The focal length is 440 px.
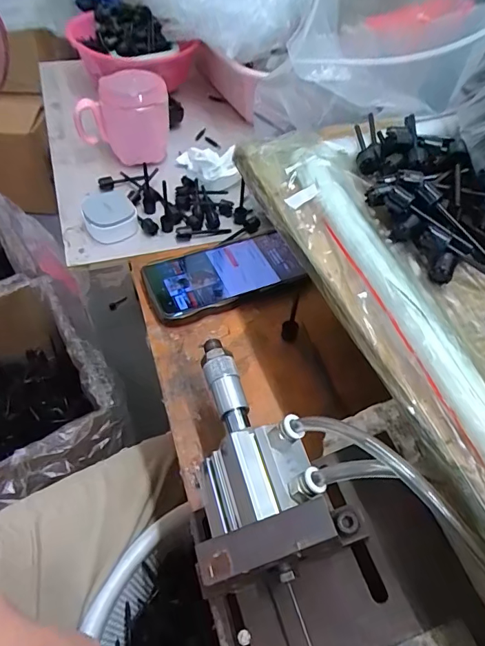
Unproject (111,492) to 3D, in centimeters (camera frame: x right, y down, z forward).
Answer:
(-14.1, 18.3, 47.8)

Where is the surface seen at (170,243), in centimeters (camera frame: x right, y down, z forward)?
(-8.0, -8.9, 49.3)

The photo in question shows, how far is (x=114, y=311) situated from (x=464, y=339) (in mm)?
1167

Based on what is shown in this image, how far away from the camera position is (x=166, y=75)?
596 millimetres

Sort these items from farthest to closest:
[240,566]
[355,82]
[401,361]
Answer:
[355,82]
[401,361]
[240,566]

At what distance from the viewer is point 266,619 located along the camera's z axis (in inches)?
10.35

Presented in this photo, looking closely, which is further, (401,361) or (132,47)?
(132,47)

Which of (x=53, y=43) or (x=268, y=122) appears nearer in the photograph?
(x=268, y=122)

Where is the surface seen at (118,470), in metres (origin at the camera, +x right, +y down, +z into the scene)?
(-0.141, 0.169, 0.505)

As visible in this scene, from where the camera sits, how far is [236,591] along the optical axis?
27.2 centimetres

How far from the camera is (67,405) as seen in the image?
2.804 ft

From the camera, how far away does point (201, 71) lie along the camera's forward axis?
0.68 metres

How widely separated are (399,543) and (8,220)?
1.00m

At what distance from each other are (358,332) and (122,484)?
34.9cm

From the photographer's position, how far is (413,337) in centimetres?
23.9

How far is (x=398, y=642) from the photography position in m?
0.24

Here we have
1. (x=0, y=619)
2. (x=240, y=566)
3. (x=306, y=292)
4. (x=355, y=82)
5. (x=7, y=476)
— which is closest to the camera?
(x=240, y=566)

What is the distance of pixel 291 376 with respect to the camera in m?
0.40

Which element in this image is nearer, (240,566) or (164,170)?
(240,566)

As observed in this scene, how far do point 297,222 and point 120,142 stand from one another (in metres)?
0.35

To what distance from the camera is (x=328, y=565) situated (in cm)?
26.8

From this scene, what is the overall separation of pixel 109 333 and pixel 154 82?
0.88 m

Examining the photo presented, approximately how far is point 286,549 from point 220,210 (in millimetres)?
393
